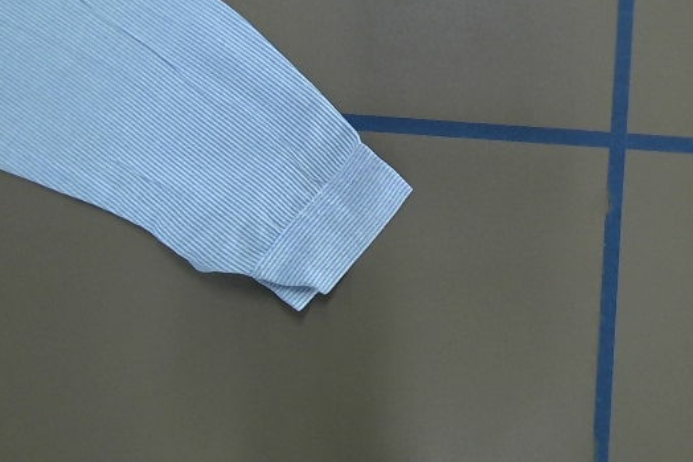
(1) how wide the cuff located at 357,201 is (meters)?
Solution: That'd be about 0.044 m.
